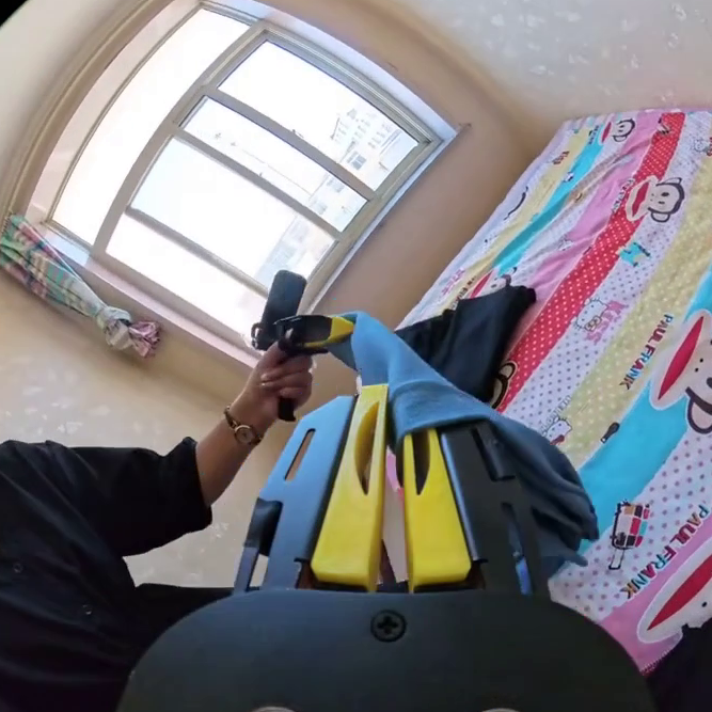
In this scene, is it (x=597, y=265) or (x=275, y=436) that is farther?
(x=275, y=436)

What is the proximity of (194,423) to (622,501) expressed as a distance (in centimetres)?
208.4

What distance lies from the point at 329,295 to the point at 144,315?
125.1 centimetres

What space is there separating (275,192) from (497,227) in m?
1.414

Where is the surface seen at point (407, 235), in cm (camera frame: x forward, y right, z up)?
(174.8, 29.7, 73.9)

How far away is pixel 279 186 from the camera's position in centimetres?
183.4

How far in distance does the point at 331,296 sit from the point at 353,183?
0.793 metres

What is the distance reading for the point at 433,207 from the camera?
5.559 ft

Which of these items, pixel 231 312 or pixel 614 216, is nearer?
pixel 614 216

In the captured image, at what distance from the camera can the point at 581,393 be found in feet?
1.736

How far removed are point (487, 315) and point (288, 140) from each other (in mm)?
1776

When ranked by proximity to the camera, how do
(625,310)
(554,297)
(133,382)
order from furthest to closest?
(133,382) → (554,297) → (625,310)

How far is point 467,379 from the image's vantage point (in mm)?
807

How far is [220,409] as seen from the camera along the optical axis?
2034 millimetres

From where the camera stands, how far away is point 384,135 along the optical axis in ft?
5.869

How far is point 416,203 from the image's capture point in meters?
1.690

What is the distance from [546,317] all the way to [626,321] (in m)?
0.233

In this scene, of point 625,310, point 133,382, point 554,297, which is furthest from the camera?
point 133,382

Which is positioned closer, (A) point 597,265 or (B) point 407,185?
(A) point 597,265

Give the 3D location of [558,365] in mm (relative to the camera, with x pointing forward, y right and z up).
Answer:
(615, 483, -11)

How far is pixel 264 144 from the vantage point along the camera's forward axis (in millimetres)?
1724

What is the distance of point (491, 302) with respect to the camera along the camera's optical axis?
88.0 centimetres

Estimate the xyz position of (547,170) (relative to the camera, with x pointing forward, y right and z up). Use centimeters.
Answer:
(108.9, 85.3, 90.8)
